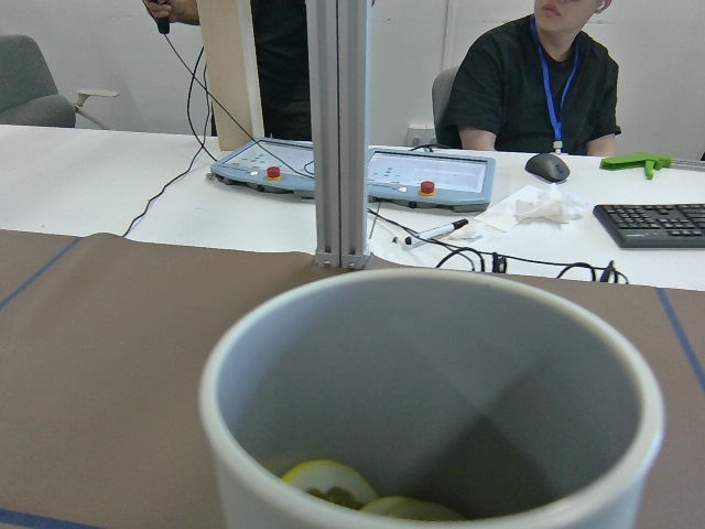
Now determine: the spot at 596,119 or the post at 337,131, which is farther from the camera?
the spot at 596,119
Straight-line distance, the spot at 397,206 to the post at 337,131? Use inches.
18.7 in
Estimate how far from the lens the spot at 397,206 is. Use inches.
40.5 in
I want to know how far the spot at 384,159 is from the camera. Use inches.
46.1 in
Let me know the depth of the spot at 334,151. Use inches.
22.9 in
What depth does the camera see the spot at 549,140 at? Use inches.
54.7 in
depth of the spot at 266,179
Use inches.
42.6 in
